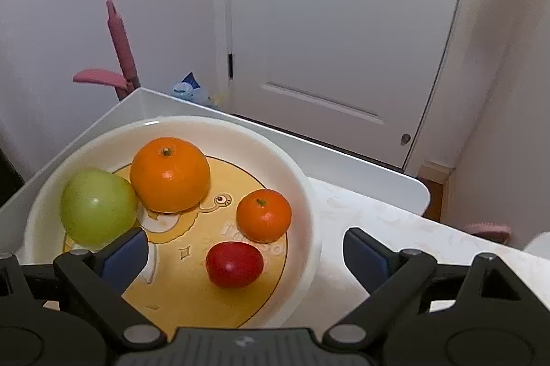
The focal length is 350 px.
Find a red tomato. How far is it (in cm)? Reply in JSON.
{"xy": [234, 264], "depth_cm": 20.1}
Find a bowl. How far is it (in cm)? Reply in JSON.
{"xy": [174, 292], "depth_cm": 21.2}
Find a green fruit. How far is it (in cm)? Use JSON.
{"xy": [98, 201], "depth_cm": 20.5}
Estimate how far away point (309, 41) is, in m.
1.16
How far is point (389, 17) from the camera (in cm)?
96.2
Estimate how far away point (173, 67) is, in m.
1.17
